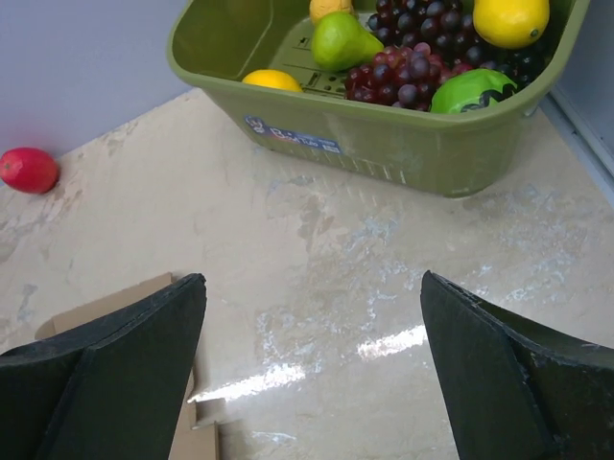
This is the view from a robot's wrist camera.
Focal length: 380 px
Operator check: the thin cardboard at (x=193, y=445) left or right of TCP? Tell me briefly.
The thin cardboard at (x=193, y=445) lies to the gripper's left.
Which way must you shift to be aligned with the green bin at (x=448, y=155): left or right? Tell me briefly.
To line up with the green bin at (x=448, y=155), the gripper must shift right.
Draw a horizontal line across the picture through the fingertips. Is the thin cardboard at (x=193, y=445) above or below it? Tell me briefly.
The thin cardboard at (x=193, y=445) appears below the fingertips in the picture.
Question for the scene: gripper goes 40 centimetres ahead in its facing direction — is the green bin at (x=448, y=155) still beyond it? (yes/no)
no
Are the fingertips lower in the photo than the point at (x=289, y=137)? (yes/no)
Yes.
